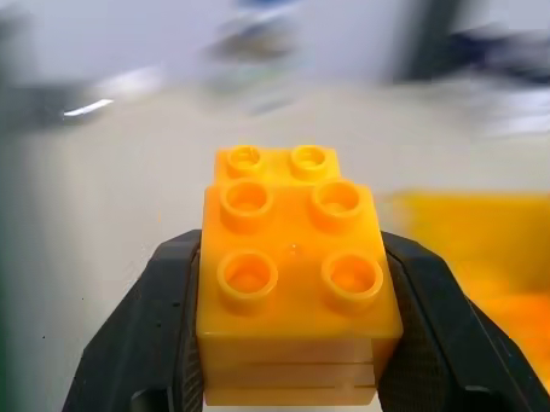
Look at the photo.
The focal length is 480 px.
**Question:** How far is the block at column 293, row 300 from me, looking through this camera? Use a full sentence.
**Answer:** The depth of the block at column 293, row 300 is 2.9 in.

**Question:** If I'm looking through this camera, how far away is the point at column 348, row 187? Use a full sentence.
**Answer:** The point at column 348, row 187 appears at a camera distance of 3.4 in.

**Question:** Check the photo: how much farther is the point at column 305, row 175 than the point at column 493, row 346? Use a full sentence.
**Answer:** The extra depth of the point at column 305, row 175 over the point at column 493, row 346 is 1.3 in.

**Question:** camera to the point at column 276, row 242 distance pls
Use a full sentence.
**Answer:** The estimated depth of the point at column 276, row 242 from the camera is 3.2 in.

